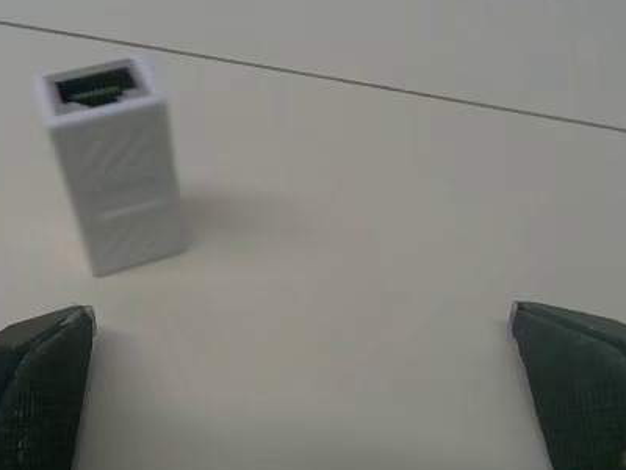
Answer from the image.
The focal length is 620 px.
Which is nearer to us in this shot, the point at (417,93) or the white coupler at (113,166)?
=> the white coupler at (113,166)
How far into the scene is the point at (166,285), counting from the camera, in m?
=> 0.108 m
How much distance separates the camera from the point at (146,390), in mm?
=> 95 mm
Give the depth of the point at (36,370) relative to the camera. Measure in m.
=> 0.071 m
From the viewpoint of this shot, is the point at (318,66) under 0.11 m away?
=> nope
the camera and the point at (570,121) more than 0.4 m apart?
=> nope
